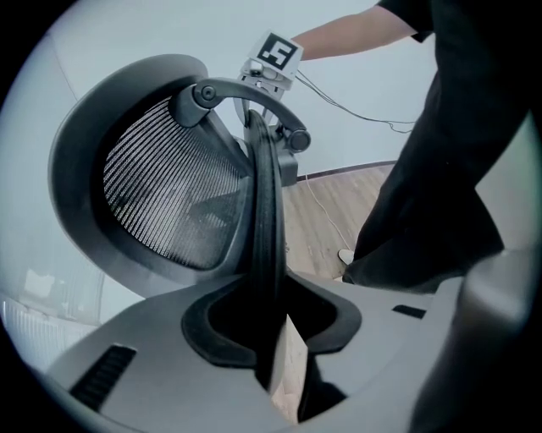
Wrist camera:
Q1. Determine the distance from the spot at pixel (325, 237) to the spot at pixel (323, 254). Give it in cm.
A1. Best guess: 17.8 centimetres.

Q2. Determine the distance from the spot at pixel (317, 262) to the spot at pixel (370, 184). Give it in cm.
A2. Best guess: 125.1 centimetres.

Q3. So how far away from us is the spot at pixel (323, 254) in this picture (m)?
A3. It's roughly 1.051 metres from the lens.

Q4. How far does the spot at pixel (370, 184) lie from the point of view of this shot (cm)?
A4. About 138.2 centimetres.

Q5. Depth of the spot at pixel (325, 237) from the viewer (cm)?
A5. The camera is 114.0 centimetres from the spot at pixel (325, 237).

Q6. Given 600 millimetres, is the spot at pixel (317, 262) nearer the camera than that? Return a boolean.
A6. False

